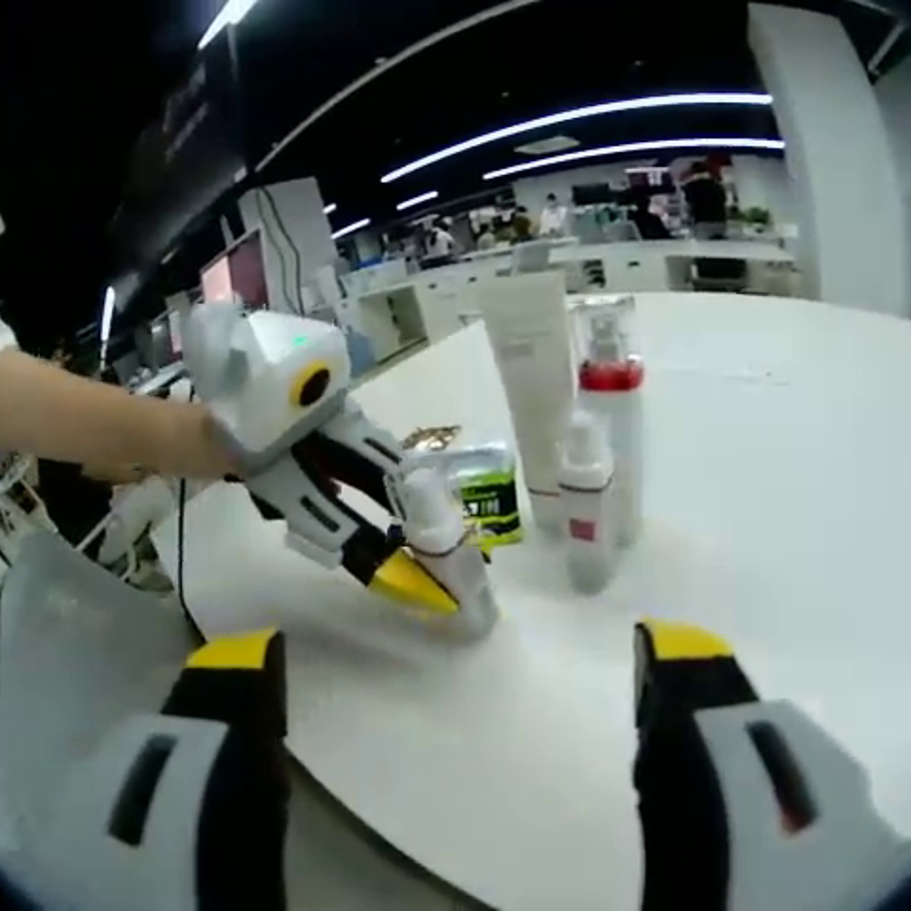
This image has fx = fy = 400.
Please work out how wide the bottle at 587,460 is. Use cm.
2.7 centimetres
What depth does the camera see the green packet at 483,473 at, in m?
0.388 metres
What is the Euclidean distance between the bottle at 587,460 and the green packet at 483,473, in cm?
19.4 centimetres
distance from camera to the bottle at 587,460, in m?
0.199 metres
